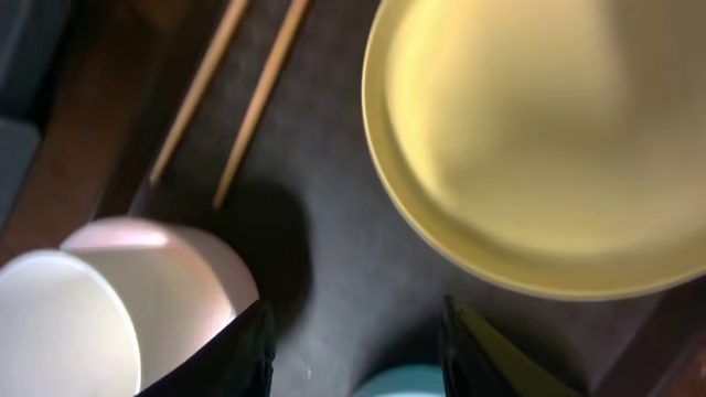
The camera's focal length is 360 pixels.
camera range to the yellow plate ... 16.9 centimeters
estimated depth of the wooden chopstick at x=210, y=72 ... 20.5 centimeters
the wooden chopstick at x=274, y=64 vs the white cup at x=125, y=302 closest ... the white cup
